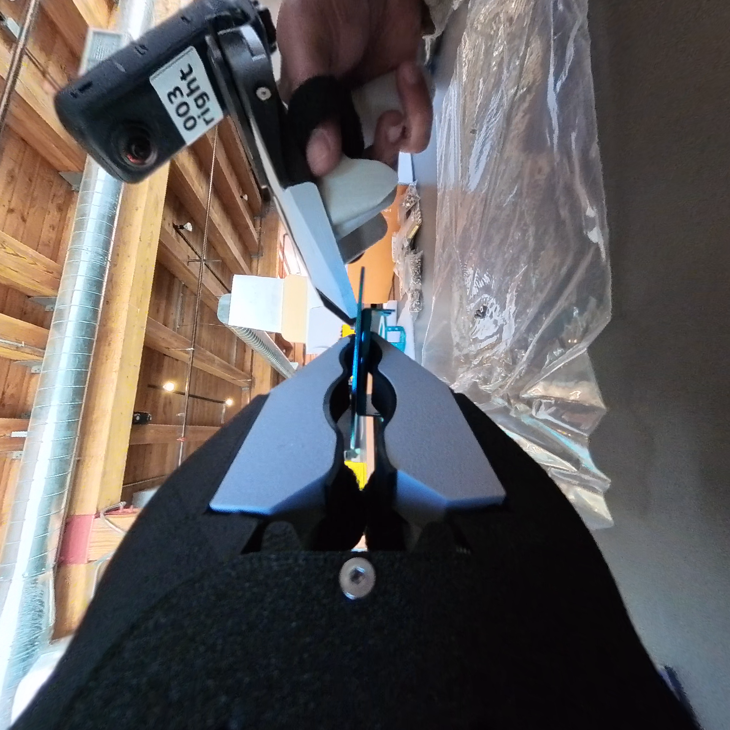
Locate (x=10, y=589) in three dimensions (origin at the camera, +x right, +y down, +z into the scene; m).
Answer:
(-2.136, 1.349, 1.843)

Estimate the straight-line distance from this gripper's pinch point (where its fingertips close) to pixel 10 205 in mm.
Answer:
3762

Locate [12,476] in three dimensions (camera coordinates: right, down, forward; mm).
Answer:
(-2724, 865, 2366)

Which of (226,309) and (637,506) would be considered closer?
(637,506)

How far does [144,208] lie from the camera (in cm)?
292.0

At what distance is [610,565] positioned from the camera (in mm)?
102

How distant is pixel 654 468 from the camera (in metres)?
0.088

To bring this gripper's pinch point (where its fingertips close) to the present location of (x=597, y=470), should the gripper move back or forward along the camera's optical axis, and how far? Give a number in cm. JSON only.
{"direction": "back", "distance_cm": 4.6}

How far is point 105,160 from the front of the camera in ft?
0.539

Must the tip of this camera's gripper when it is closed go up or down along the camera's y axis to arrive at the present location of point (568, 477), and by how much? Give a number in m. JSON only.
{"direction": "down", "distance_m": 0.058}

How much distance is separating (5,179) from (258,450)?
3.845m

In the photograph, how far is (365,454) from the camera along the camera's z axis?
130.4 centimetres

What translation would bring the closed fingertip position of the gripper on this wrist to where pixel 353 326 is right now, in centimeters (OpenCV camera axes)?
(-0.7, -0.7, 1.8)

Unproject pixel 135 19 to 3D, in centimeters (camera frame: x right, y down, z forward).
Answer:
(-213.4, -322.2, 285.3)

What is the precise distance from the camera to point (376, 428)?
1.046 m

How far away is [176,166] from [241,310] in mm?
4167

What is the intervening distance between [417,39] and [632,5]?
12.1 cm

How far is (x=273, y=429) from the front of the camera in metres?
0.083

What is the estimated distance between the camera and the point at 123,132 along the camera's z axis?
0.161m

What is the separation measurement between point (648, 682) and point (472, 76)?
301mm

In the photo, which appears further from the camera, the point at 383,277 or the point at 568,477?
the point at 383,277

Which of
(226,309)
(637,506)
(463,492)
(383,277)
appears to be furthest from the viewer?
(226,309)

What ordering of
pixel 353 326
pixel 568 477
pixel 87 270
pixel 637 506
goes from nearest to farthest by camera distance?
1. pixel 637 506
2. pixel 568 477
3. pixel 353 326
4. pixel 87 270

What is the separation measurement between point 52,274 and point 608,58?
3.472m

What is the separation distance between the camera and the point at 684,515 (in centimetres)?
8.0

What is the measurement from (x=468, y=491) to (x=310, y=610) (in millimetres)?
39

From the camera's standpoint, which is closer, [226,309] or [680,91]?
[680,91]
